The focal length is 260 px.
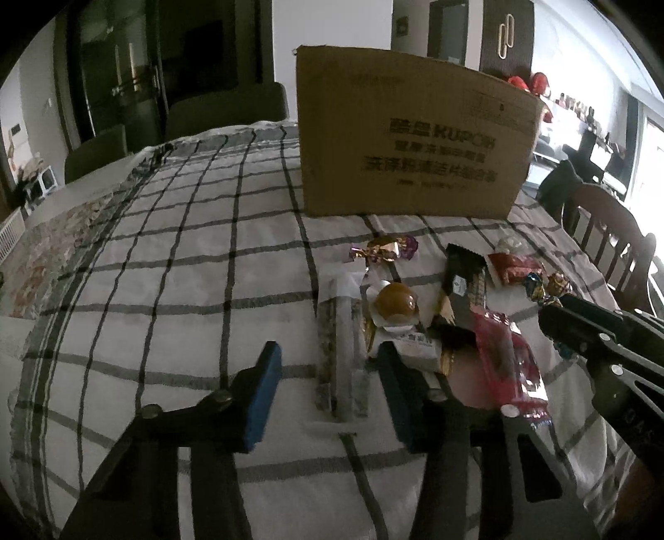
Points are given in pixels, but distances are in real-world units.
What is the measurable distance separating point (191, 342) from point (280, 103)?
2.162 ft

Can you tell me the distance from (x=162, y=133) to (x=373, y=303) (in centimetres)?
174.8

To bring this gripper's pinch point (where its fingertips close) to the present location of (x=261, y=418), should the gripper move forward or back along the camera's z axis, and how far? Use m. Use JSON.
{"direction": "back", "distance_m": 0.054}

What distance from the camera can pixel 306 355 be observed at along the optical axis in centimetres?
13.8

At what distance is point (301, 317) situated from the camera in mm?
156

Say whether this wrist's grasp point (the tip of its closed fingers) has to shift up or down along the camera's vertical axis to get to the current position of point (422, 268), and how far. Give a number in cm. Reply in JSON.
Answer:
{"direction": "up", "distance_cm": 4.5}

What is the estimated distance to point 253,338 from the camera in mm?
145

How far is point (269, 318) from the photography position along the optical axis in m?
0.155

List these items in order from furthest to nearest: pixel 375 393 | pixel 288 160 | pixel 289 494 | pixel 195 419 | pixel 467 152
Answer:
pixel 288 160 → pixel 467 152 → pixel 375 393 → pixel 289 494 → pixel 195 419

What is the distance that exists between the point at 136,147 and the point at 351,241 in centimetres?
185.5

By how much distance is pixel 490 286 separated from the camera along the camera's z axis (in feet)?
0.568

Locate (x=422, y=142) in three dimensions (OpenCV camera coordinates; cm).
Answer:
(7.5, -11.2, 17.3)

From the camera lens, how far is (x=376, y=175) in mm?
196

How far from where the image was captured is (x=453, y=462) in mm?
46

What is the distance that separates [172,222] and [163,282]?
9.3cm

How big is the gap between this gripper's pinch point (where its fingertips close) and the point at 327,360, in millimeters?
7

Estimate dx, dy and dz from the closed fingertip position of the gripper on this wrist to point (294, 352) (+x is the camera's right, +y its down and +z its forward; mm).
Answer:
(-19, 5, 9)

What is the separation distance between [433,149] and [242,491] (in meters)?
0.260

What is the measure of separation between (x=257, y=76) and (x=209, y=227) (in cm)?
135.1

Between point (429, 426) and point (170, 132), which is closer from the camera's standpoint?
point (429, 426)

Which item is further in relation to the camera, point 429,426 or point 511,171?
point 511,171

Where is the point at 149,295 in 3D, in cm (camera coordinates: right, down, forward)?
(-14.1, 1.0, 16.5)

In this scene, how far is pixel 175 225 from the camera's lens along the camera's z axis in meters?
0.228

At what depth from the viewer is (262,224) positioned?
222 mm

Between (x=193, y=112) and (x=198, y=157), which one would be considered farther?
(x=193, y=112)

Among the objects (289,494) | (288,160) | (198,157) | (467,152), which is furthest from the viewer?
(198,157)

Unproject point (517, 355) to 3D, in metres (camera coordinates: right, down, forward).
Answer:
(0.098, 0.038, 0.102)
